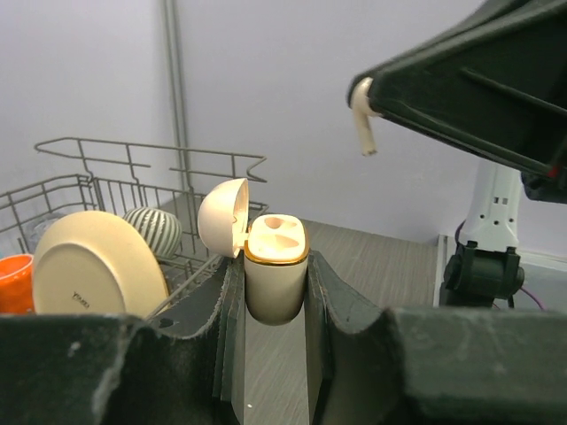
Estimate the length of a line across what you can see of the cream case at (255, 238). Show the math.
Real size ≈ 5.2 cm
Edge pixels: (219, 184), (300, 304)
Size in the image = √((300 − 219)² + (304 − 184)²) = 145 px
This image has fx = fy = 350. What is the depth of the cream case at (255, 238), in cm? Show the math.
Distance = focal length × real size ÷ size in the image = 350 × 5.2 ÷ 145 = 12.6 cm
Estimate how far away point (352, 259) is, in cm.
71.4
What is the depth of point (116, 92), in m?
0.785
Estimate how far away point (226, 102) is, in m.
0.913
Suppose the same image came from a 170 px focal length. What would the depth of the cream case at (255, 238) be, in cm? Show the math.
Distance = focal length × real size ÷ size in the image = 170 × 5.2 ÷ 145 = 6.1 cm
